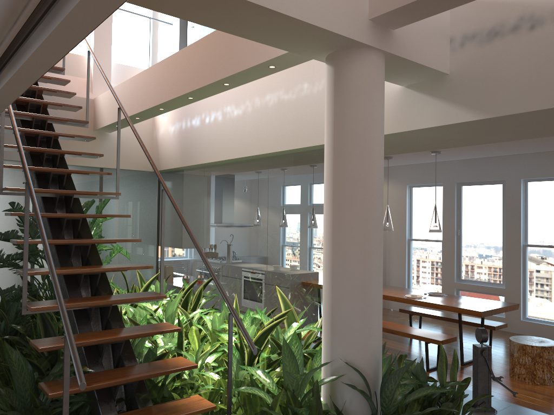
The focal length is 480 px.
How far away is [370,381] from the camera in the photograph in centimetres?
249

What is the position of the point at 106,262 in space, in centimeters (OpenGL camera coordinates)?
(-167, -54, -469)

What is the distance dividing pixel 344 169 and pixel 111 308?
1.57 meters

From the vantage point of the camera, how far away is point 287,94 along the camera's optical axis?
4170mm

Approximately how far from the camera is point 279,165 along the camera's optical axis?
4455mm

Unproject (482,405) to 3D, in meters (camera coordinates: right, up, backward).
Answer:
(1.40, -1.35, -3.27)

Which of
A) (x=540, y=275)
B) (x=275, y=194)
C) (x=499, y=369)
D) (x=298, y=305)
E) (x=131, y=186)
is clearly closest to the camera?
(x=298, y=305)

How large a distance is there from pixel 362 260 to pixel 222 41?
2051 millimetres

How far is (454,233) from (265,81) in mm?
5052

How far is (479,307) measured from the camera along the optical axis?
5407 millimetres

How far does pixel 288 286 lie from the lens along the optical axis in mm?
4312

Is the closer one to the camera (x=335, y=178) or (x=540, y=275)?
(x=335, y=178)

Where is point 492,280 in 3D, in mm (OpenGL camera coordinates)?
(3426, -1156, -7624)

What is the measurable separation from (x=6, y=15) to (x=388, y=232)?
27.2ft

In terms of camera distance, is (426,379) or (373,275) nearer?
(373,275)

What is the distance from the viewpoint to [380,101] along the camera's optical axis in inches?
101

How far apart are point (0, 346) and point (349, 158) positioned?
9.08 ft

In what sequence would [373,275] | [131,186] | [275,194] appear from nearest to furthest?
1. [373,275]
2. [275,194]
3. [131,186]

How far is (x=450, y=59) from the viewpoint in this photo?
2953 millimetres

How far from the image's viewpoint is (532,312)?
7.15 m

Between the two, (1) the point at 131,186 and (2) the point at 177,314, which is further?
(1) the point at 131,186

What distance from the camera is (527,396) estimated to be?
4.60 m

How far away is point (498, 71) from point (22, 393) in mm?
3079
